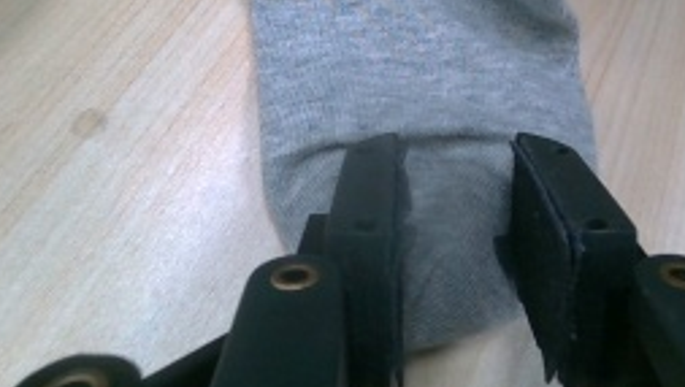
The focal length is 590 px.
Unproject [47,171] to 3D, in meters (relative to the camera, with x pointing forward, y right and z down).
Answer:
(0.111, -0.052, -0.004)

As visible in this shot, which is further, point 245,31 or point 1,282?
point 245,31

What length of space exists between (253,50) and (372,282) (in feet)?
0.22

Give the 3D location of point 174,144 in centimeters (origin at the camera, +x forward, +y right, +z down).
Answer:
(11.6, -3.2, -1.0)

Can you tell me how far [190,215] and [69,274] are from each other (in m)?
0.02

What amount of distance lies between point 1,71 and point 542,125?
10.4 centimetres

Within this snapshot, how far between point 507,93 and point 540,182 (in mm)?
35

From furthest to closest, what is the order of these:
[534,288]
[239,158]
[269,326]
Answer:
[239,158] > [534,288] > [269,326]

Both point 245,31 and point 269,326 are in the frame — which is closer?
point 269,326

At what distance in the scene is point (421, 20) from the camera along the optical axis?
0.387ft

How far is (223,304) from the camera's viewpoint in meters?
0.11

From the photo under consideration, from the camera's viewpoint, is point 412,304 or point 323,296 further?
point 412,304

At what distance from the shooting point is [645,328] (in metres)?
0.06

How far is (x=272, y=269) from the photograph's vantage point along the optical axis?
0.07 meters

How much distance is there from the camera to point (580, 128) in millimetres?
113

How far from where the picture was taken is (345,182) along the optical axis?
84 millimetres

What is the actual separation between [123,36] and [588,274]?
0.10 metres

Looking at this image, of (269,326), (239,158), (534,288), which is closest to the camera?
(269,326)

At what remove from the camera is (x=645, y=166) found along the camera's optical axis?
0.13m

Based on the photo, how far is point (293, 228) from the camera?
0.10m

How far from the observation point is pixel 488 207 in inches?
3.77

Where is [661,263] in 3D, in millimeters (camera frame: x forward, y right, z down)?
(67, 38, 8)
